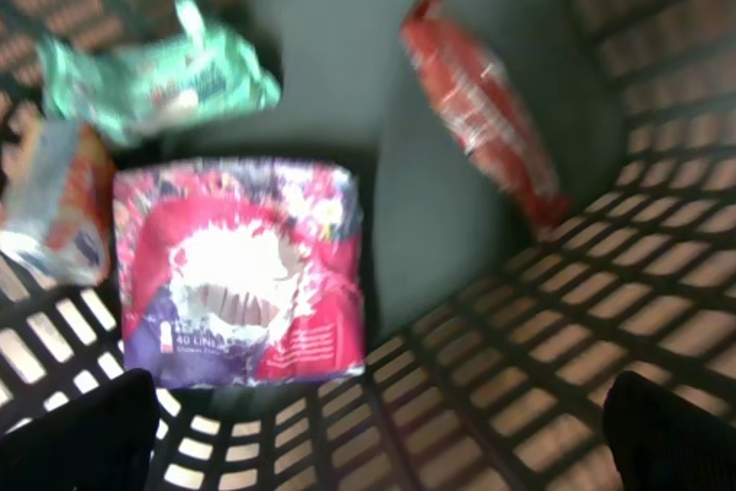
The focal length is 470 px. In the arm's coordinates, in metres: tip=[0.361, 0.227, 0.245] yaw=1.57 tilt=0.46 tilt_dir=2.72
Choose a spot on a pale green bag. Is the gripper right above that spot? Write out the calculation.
Pale green bag: at (147, 90)
Where the gripper would land: (315, 280)
Offset right in the image ≈ -0.090 m
Offset up in the image ≈ 0.102 m
Image right, in the arm's axes = (cos(yaw), sin(yaw)) = (cos(1.57), sin(1.57)) = (0.001, 1.000)
Image up, in the arm's axes = (-sin(yaw), cos(yaw)) = (-1.000, 0.001)
Move = offset right * image right + offset up * image up = -0.090 * (0.001, 1.000) + 0.102 * (-1.000, 0.001) = (-0.102, -0.090) m
Target = tip + move = (0.361, 0.227) + (-0.102, -0.090) = (0.259, 0.137) m
Length of the move = sqrt((-0.102)^2 + (-0.090)^2) = 0.136 m
Lined up (within 0.02 m)? 0.136 >= 0.02, so no
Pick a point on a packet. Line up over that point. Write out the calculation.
Packet: at (49, 235)
Where the gripper would land: (315, 280)
Offset right in the image ≈ -0.121 m
Offset up in the image ≈ 0.026 m
Image right, in the arm's axes = (cos(yaw), sin(yaw)) = (cos(1.57), sin(1.57)) = (0.001, 1.000)
Image up, in the arm's axes = (-sin(yaw), cos(yaw)) = (-1.000, 0.001)
Move = offset right * image right + offset up * image up = -0.121 * (0.001, 1.000) + 0.026 * (-1.000, 0.001) = (-0.026, -0.121) m
Target = tip + move = (0.361, 0.227) + (-0.026, -0.121) = (0.335, 0.106) m
Length of the move = sqrt((-0.026)^2 + (-0.121)^2) = 0.124 m
Lined up before the move (within 0.02 m)? 0.124 >= 0.02, so no
